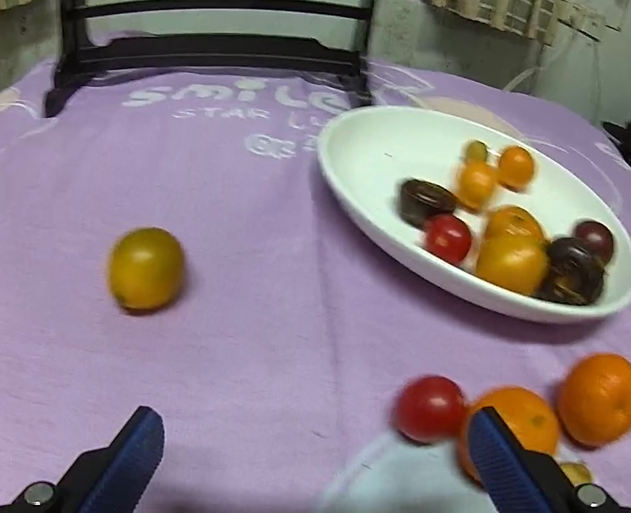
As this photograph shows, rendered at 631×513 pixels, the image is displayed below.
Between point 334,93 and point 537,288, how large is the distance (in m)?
0.320

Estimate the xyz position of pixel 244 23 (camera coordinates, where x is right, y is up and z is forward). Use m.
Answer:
(-0.178, 0.603, 0.924)

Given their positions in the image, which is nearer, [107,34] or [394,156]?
[394,156]

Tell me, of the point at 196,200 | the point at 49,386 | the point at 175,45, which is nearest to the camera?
the point at 49,386

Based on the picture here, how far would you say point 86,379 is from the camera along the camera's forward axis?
15.1cm

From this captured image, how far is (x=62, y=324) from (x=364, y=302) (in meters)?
0.153

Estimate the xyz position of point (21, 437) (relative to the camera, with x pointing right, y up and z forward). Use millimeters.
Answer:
(-121, -71, 124)

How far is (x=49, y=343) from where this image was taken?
160 mm

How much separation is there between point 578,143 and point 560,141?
0.042 meters

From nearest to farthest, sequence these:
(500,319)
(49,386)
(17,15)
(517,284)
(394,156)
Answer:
(49,386)
(517,284)
(500,319)
(394,156)
(17,15)

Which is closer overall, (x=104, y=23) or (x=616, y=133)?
(x=104, y=23)

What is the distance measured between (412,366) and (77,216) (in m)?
0.216

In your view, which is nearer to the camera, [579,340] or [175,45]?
[579,340]

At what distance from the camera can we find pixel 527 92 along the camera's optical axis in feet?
3.433

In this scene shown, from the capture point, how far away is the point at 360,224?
0.220 metres

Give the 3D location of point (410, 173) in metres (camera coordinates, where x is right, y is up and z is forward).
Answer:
(0.076, 0.068, 0.321)

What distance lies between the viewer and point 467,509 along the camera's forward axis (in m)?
0.133

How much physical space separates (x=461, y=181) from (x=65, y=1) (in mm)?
449

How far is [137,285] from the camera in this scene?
0.172m

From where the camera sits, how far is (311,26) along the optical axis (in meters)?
0.947

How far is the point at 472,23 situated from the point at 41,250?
1.134 m

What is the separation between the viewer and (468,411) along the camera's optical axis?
0.146 meters

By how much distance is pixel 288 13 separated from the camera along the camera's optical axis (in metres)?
0.918
